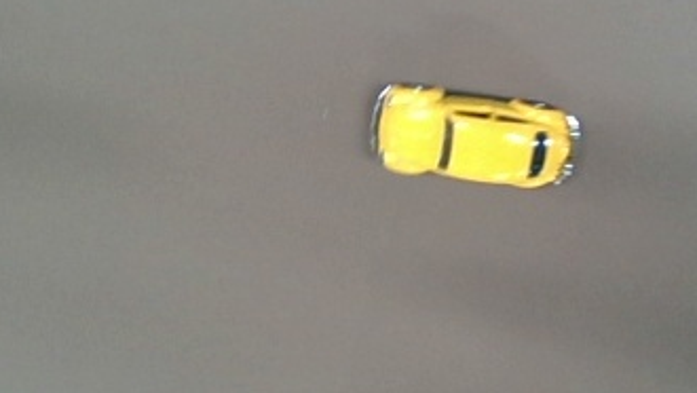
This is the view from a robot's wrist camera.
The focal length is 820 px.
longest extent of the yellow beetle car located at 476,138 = 11.1 cm
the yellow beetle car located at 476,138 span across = 4.7 cm
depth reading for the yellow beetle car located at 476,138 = 42.7 cm
